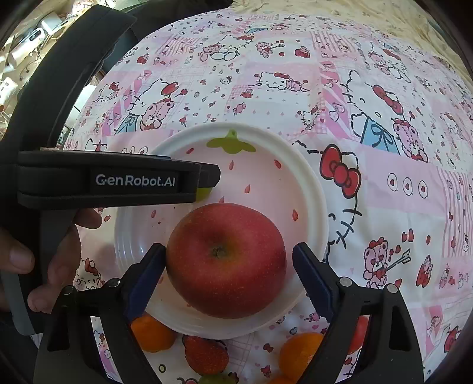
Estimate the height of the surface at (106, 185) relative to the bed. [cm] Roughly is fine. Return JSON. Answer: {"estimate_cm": 10}
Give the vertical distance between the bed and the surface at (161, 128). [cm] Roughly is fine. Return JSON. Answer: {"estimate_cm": 0}
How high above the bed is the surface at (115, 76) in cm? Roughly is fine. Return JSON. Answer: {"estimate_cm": 3}
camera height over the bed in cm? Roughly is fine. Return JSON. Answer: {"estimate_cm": 14}
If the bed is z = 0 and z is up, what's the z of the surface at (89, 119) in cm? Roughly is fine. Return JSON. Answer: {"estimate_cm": 2}
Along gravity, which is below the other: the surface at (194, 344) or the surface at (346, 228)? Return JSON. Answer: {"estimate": "surface at (346, 228)"}
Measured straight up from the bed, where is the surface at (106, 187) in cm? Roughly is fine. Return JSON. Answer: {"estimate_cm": 10}
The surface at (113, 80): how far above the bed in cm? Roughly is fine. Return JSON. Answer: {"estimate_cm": 3}
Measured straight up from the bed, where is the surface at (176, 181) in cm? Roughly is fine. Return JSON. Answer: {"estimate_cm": 8}
